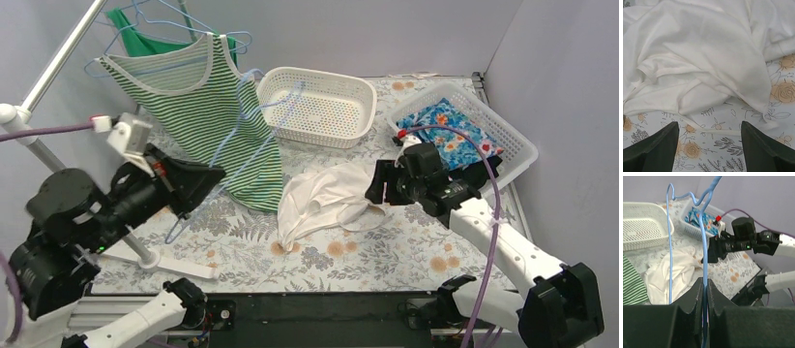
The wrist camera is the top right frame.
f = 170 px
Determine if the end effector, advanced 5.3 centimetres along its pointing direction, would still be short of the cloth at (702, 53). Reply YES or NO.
YES
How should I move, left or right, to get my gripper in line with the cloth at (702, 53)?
Left
